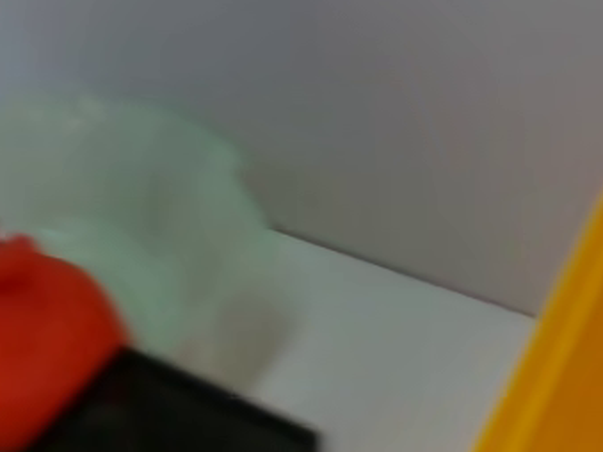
[request] Which of the two, the surface at (137, 221) or the surface at (237, 260), is further from the camera?
[reply] The surface at (137, 221) sits farther back.
[request] What's the distance from my viewpoint to the surface at (472, 136)?
[reply] It's about 42.1cm away.
[request] please estimate depth for the surface at (152, 116)
[reply] Roughly 49.2cm from the viewpoint.
[request] Say the depth of the surface at (168, 282).
[reply] I'd say 48.4cm.
[request] Looking at this photo, what's the depth of the surface at (107, 426)?
[reply] It's 32.0cm away.
[request] What's the z-distance of the surface at (502, 255) from the camera?
[reply] Somewhere near 45.2cm.
